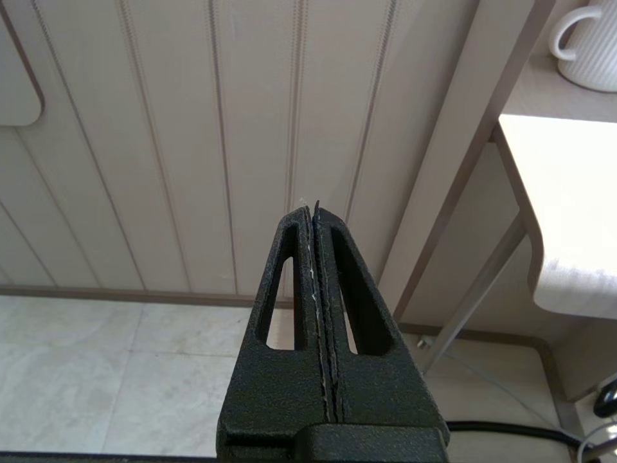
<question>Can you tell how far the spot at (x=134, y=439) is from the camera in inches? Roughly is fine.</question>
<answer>35 inches</answer>
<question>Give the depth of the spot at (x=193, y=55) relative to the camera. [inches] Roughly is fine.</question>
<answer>24 inches</answer>
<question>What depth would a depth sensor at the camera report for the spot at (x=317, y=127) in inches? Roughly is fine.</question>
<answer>27 inches</answer>
